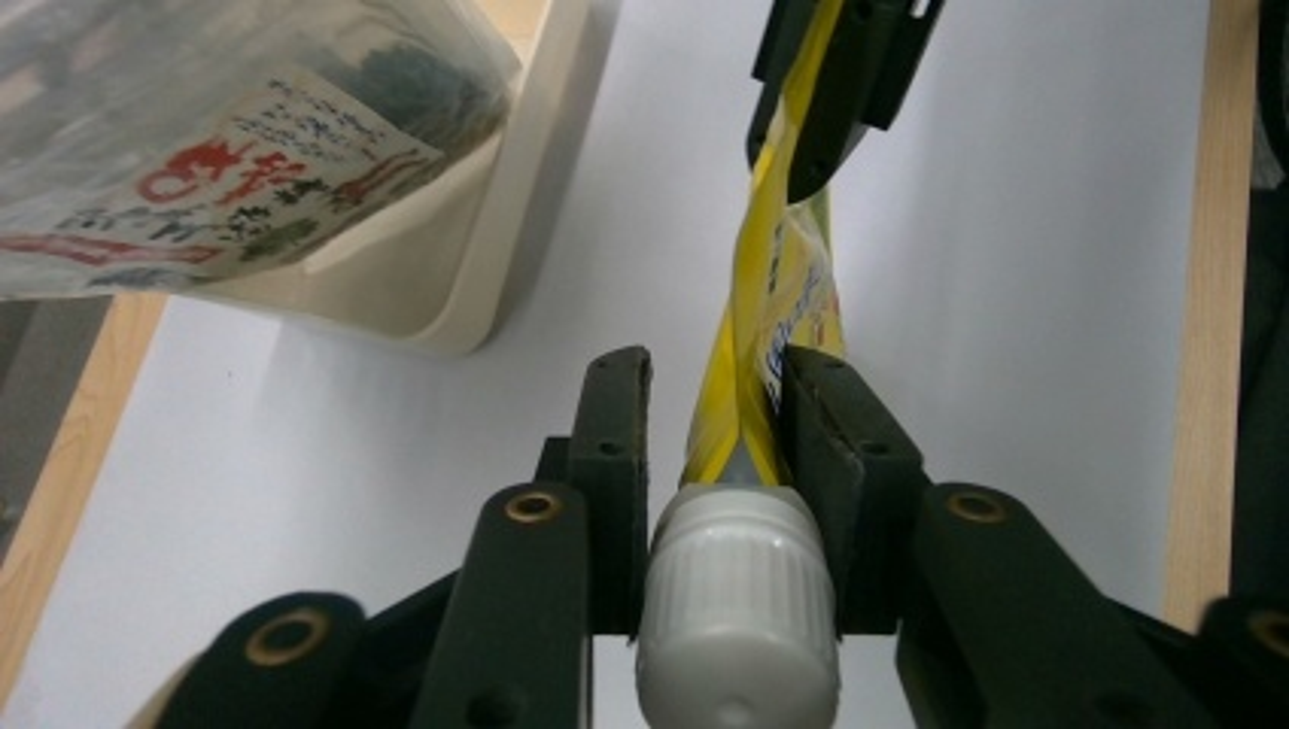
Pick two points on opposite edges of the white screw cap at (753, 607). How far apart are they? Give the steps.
Real span ~ 2.1 cm
Endpoints: (646, 607), (831, 607)
Span in the image = 831 - 646 = 185 px
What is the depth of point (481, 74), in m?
0.239
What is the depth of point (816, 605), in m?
0.072
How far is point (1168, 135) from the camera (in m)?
0.265
